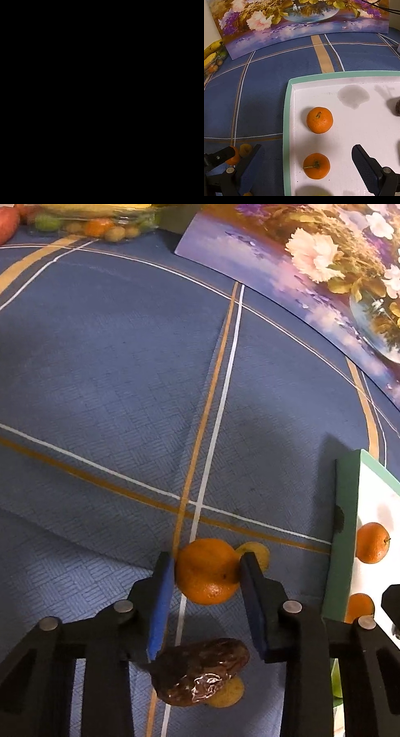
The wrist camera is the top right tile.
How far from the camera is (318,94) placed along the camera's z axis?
21.1 cm

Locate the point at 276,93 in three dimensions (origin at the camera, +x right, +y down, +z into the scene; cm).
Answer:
(-5.1, -1.0, 23.4)

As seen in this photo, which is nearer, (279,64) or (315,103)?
(315,103)

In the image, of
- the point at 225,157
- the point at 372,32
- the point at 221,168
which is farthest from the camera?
the point at 372,32

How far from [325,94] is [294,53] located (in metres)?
0.150

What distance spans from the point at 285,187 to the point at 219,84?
1.137 feet

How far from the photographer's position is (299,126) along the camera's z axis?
186mm

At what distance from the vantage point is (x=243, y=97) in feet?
0.817

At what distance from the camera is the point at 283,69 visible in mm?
266

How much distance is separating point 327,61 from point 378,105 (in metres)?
0.140

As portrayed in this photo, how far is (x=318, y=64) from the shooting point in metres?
0.250

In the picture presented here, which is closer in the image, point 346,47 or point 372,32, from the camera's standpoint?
point 346,47

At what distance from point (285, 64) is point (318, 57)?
7.8 cm

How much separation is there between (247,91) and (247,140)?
0.114 metres

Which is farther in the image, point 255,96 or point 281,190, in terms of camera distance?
point 255,96

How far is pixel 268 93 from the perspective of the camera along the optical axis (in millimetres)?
238

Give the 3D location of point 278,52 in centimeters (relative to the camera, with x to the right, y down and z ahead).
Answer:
(-6.6, -12.9, 31.4)

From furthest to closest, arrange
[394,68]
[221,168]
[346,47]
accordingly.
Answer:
1. [346,47]
2. [394,68]
3. [221,168]

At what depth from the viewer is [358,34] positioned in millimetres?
316

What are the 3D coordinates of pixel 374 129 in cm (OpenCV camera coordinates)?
(11.5, 4.6, 15.8)

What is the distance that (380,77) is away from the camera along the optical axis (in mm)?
194

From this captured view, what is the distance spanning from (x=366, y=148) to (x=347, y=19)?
1.192 feet

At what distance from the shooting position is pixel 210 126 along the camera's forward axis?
0.749 ft
